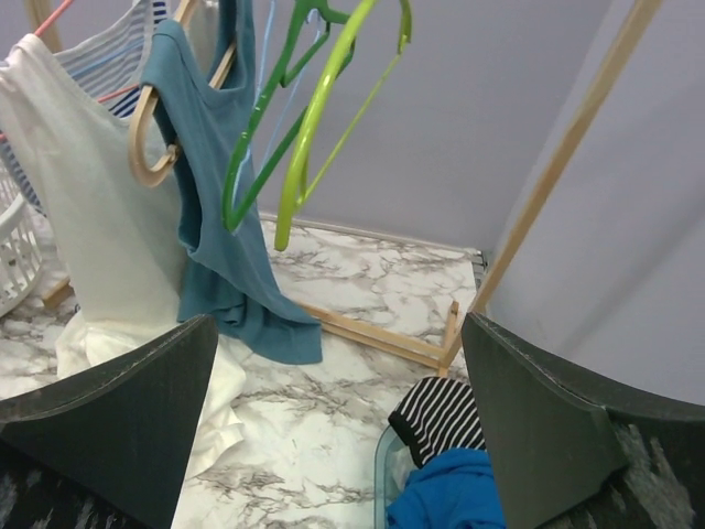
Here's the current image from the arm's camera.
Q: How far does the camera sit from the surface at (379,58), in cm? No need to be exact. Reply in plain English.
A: Seen from the camera, the surface at (379,58) lies at a depth of 69 cm.
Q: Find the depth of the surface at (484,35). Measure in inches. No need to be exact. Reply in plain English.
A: Relative to the camera, the surface at (484,35) sits at a depth of 26 in.
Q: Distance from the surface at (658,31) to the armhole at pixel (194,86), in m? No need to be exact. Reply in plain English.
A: The actual distance between the armhole at pixel (194,86) and the surface at (658,31) is close to 0.55 m.
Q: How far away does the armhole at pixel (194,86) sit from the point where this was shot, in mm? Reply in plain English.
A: From where the picture was taken, the armhole at pixel (194,86) is about 414 mm away.
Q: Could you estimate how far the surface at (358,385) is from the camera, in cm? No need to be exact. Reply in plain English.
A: The camera sees the surface at (358,385) at a depth of 64 cm.
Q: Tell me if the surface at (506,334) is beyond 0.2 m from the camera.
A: No.
